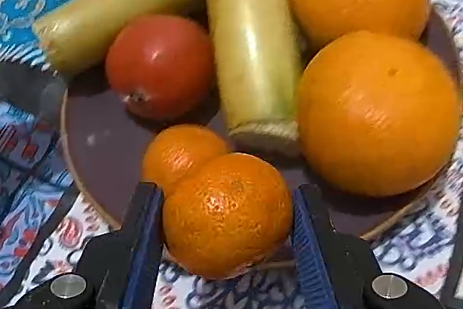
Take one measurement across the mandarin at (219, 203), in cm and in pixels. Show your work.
Real size ≈ 2.9 cm
Edge pixels: (199, 165), (253, 266)
Apparent size = √((253 - 199)² + (266 - 165)²) = 115 px
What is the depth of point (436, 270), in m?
0.161
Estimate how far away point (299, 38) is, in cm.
21.7
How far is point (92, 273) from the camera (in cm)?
8.4
